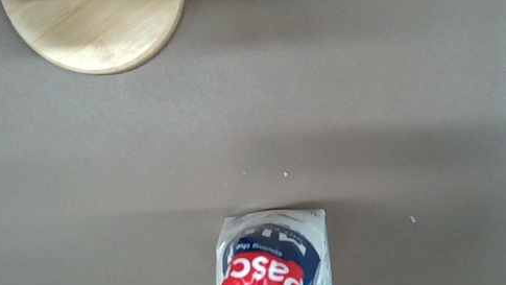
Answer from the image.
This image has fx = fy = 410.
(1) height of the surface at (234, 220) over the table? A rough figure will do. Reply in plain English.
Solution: Its height is 0 inches.
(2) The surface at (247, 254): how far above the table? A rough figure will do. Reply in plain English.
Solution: Its height is 6 inches.
